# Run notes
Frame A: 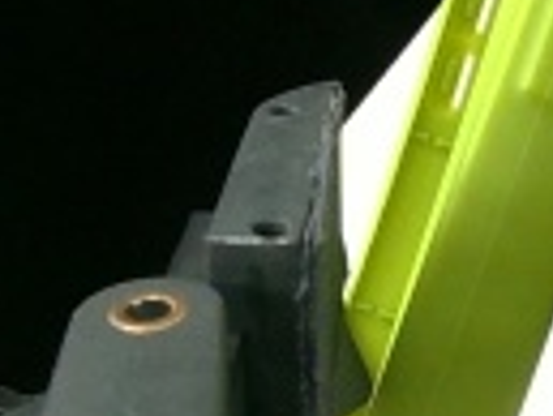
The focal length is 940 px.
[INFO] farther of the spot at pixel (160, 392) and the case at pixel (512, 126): the case at pixel (512, 126)
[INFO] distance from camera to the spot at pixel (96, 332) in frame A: 0.07 m
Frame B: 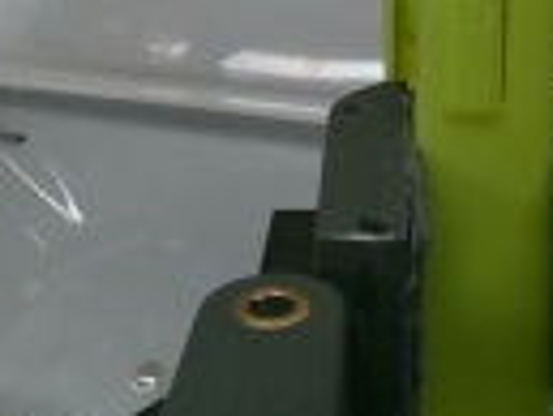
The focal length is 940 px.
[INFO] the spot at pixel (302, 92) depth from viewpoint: 0.28 m
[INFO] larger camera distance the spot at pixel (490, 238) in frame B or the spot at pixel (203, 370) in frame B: the spot at pixel (490, 238) in frame B
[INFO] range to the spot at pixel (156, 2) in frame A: 1.29 m
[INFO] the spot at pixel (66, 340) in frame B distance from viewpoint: 0.26 m
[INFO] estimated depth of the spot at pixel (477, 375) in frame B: 0.09 m
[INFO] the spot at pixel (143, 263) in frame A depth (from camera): 1.29 m
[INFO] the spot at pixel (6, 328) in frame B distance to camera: 0.26 m
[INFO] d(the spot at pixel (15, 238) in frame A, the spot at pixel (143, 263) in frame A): 0.17 m
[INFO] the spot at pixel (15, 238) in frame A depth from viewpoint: 1.22 m
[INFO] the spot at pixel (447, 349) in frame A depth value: 0.10 m
